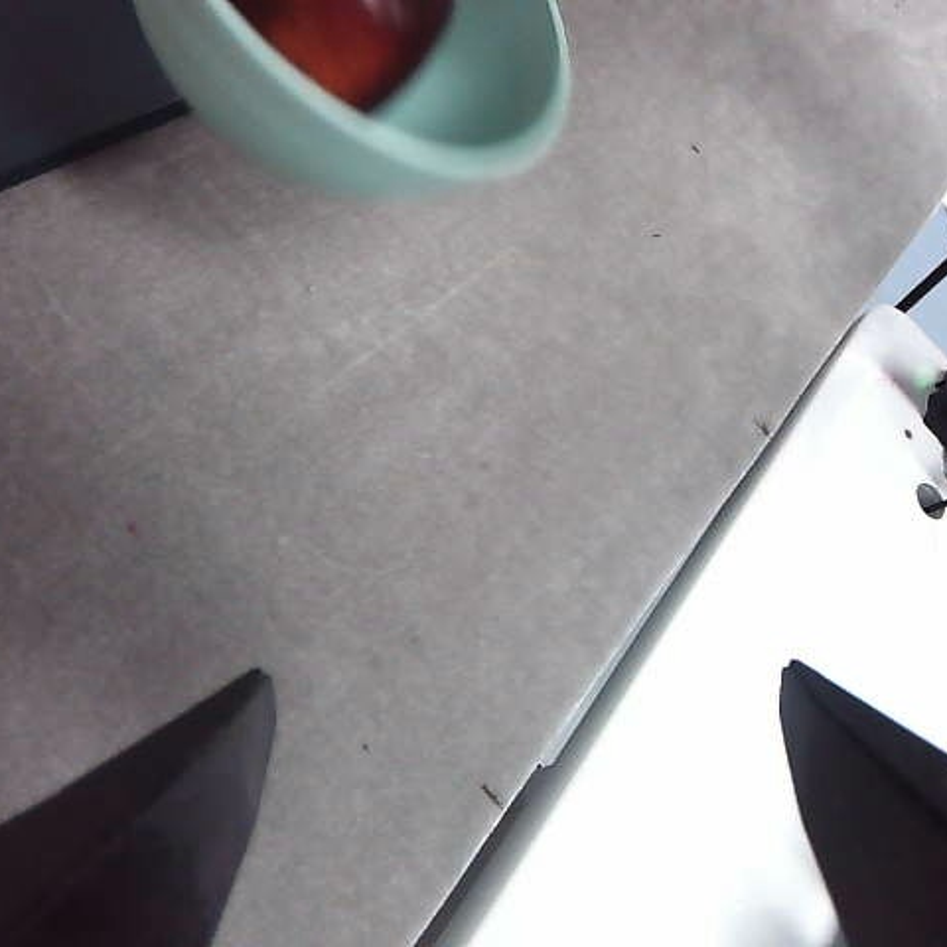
The move that takes the tool tip to the teal bowl near x=482, y=109, in its own frame, is 2 centimetres to the left, 8 centimetres up and 22 centimetres forward.
